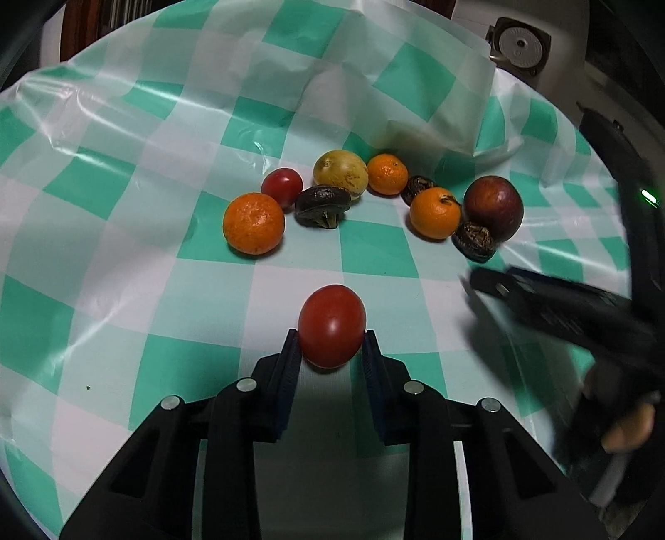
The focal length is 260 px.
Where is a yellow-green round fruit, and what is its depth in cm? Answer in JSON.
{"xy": [341, 173], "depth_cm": 18.7}
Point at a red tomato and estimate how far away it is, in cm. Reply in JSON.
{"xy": [331, 325], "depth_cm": 10.4}
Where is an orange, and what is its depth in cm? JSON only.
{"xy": [254, 222], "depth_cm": 14.1}
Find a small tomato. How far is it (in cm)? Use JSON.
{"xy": [282, 186], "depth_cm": 17.1}
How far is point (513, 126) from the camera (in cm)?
19.5
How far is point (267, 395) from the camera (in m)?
0.072
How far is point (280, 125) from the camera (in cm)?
20.3
